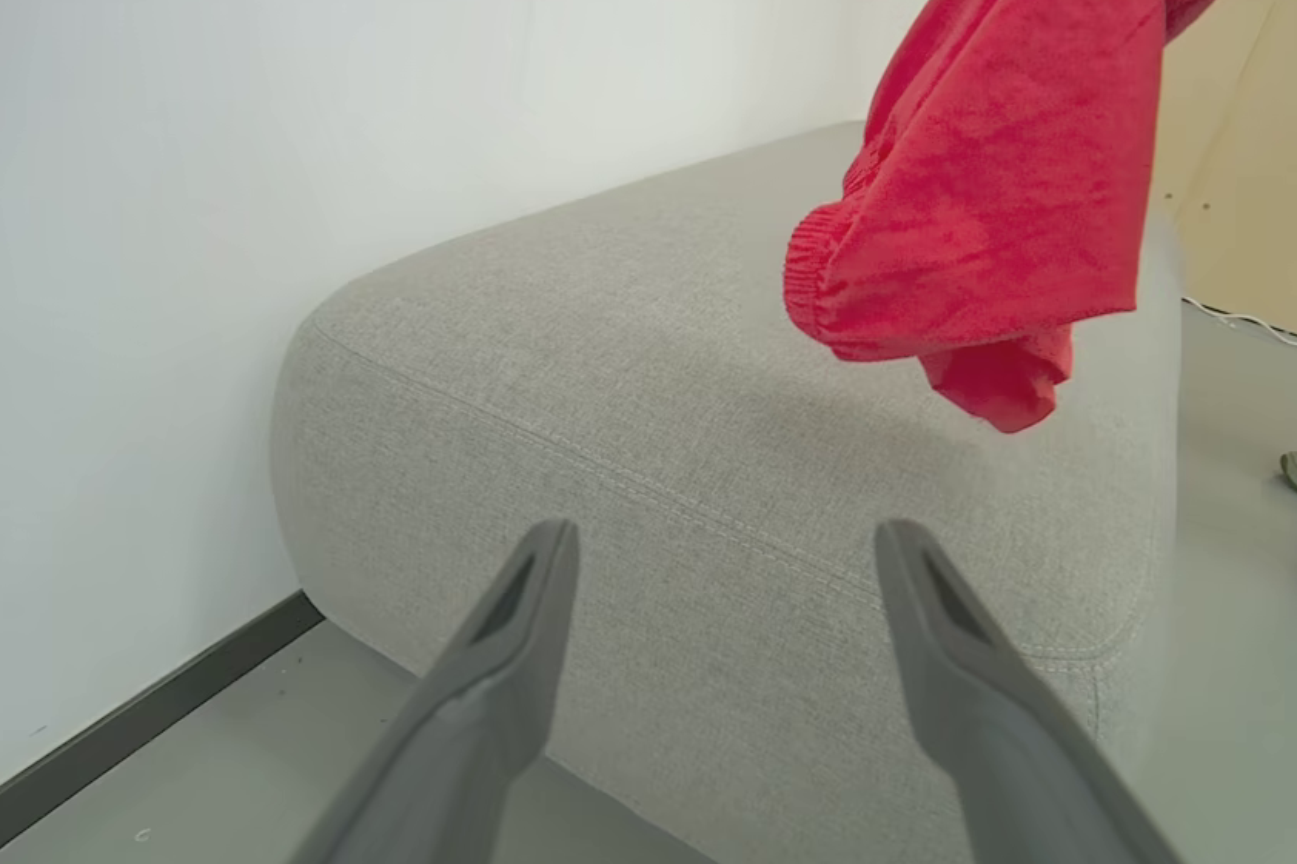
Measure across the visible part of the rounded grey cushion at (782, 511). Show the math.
True span ≈ 49.5 cm
Endpoints: (290, 353), (1164, 635)
Span in the image = √((1164 − 290)² + (635 − 353)²) = 918 px
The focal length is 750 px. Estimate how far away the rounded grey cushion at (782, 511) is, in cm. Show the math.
Distance = focal length × true span / span in the image = 750 × 49.5 / 918 = 40.4 cm
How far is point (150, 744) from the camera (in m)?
0.523
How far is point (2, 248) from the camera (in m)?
0.341
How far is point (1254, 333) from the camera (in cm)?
163.8
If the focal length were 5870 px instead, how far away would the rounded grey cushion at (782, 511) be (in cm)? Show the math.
Distance = focal length × true span / span in the image = 5870 × 49.5 / 918 = 316.5 cm
